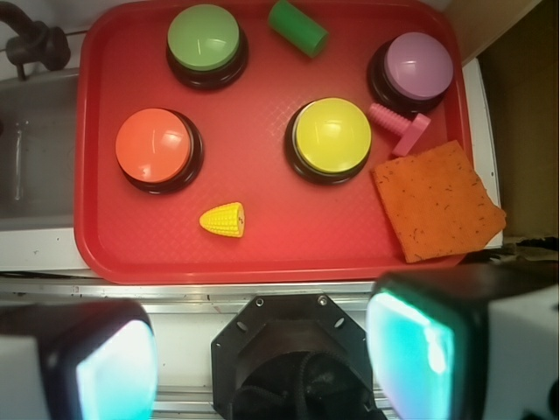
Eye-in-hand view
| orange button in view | 1. |
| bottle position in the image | Not in this picture. |
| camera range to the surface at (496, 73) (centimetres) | 31 |
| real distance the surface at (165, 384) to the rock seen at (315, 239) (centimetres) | No rock visible. |
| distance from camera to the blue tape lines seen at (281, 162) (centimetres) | No blue tape lines in view. |
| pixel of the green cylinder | (297, 26) |
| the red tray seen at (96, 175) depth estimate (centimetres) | 30 |
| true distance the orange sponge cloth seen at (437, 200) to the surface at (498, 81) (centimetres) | 17 |
